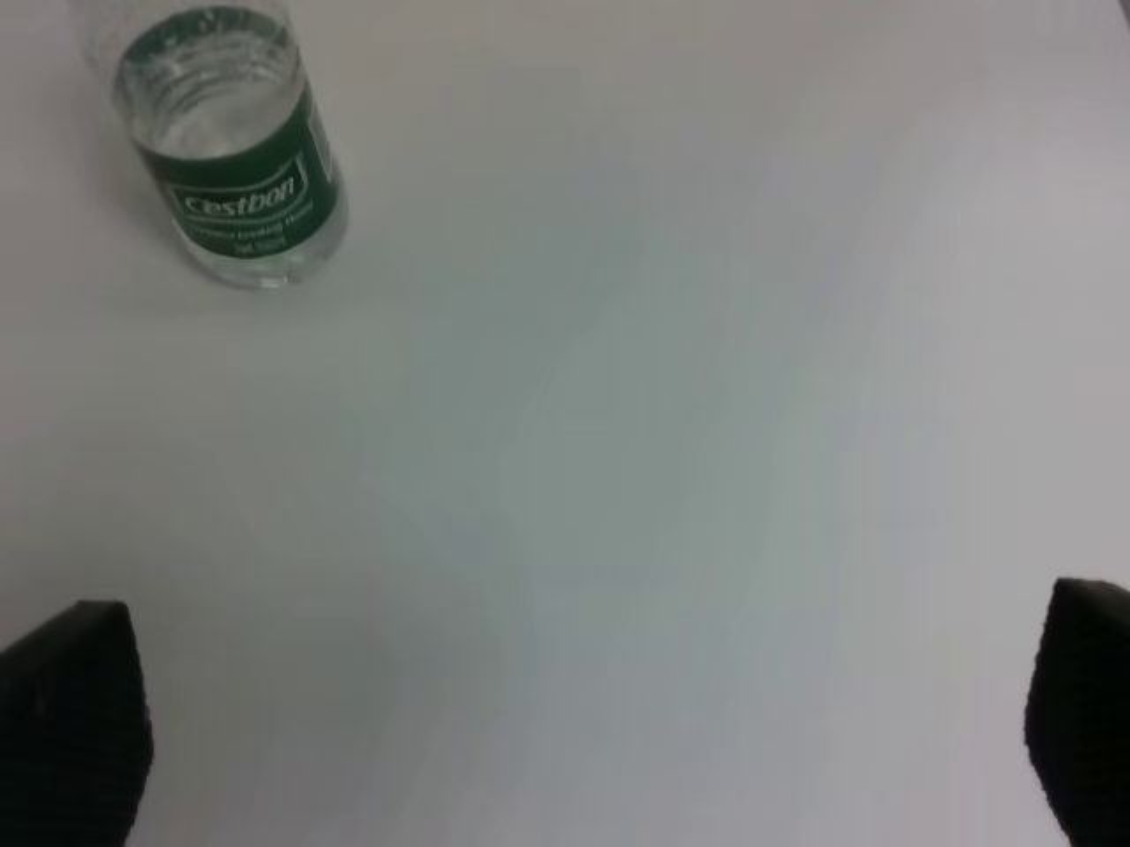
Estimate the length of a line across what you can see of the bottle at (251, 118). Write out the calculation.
True span ≈ 5.2 cm
Endpoints: (140, 154), (314, 99)
Apparent span = √((314 - 140)² + (154 - 99)²) = 182 px
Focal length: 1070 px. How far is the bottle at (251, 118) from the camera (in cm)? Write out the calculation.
Distance = focal length × true span / apparent span = 1070 × 5.2 / 182 = 30.6 cm
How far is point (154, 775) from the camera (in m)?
0.297
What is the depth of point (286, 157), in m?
0.320
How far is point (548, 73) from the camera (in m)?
0.425
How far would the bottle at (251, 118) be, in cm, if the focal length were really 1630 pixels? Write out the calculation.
Distance = focal length × true span / apparent span = 1630 × 5.2 / 182 = 46.6 cm
